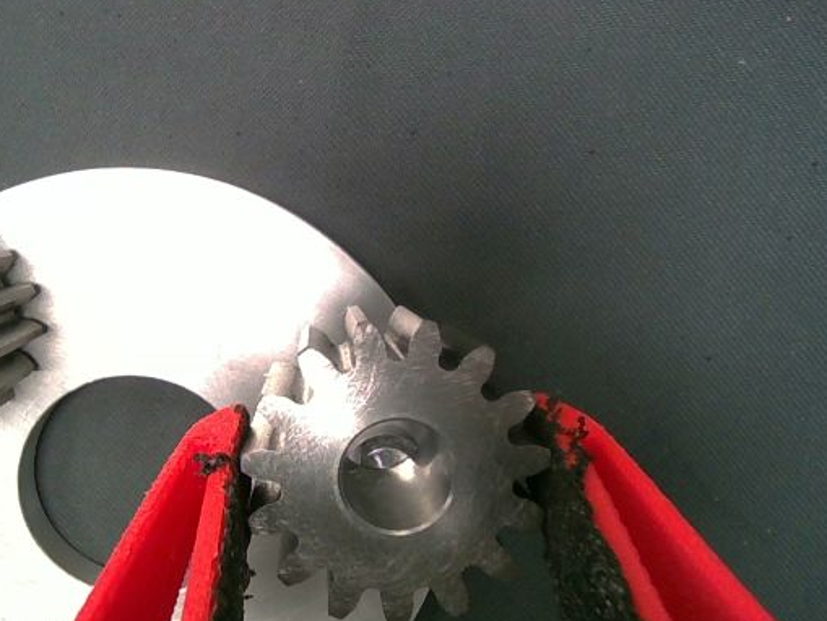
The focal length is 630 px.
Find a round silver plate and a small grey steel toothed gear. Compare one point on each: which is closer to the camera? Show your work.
Round silver plate: at (177, 278), depth: about 13.0 cm
Small grey steel toothed gear: at (381, 457), depth: about 9.3 cm
Depths: 9.3 < 13.0
Answer: small grey steel toothed gear
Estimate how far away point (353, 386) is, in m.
0.080
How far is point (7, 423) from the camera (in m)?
0.133
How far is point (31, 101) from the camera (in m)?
0.132
